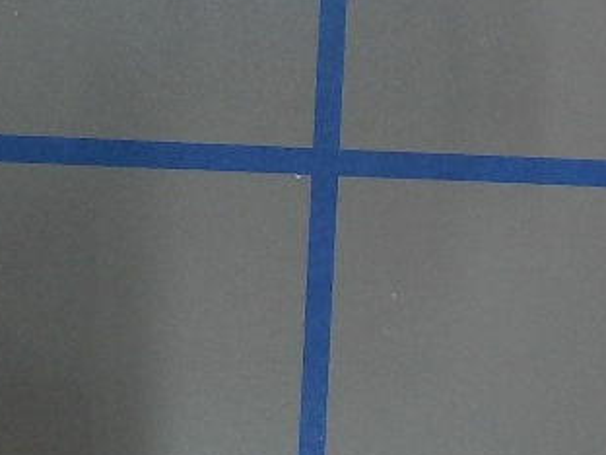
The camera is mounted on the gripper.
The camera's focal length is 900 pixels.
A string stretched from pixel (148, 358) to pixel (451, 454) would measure 118 millimetres.
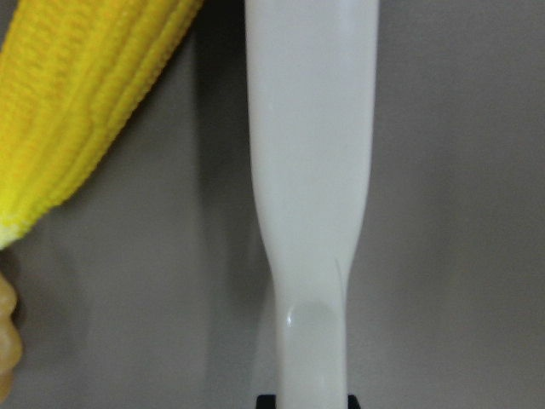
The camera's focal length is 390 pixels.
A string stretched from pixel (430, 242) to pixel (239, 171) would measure 100 millimetres.
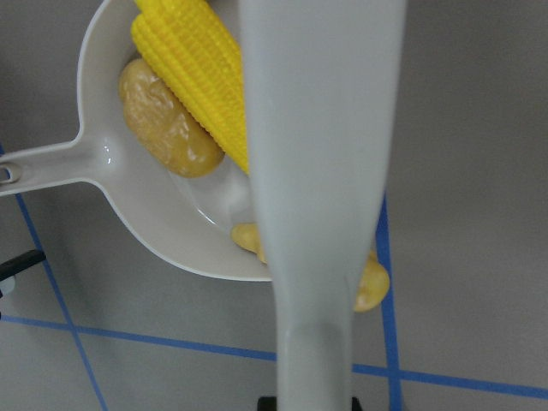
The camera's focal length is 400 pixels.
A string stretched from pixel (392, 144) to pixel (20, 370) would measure 640 millimetres.
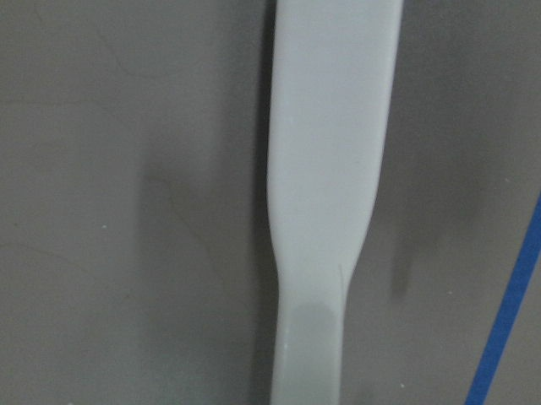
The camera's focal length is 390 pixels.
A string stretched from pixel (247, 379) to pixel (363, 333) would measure 66 millimetres.
